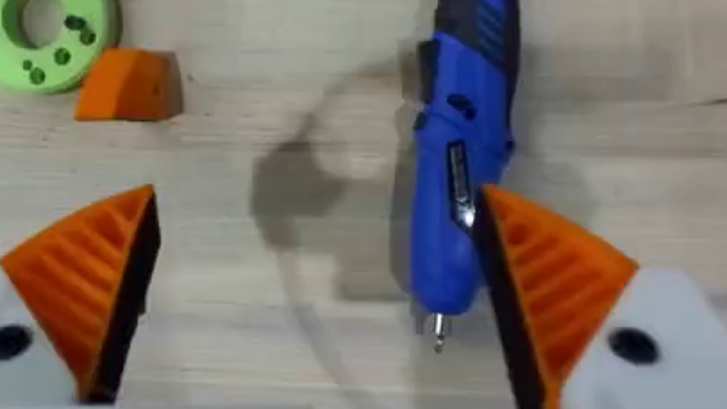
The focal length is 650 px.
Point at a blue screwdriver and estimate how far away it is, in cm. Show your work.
Position in the image: (470, 52)
Endpoints: (416, 143), (512, 147)
Apparent size = sqrt((512 - 416)^2 + (147 - 143)^2) = 96 px
True size: about 5.2 cm
Depth = focal length * true size / apparent size = 650 * 5.2 / 96 = 35.2 cm
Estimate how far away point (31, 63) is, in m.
0.39
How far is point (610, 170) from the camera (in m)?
0.38
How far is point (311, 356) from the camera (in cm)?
40.2
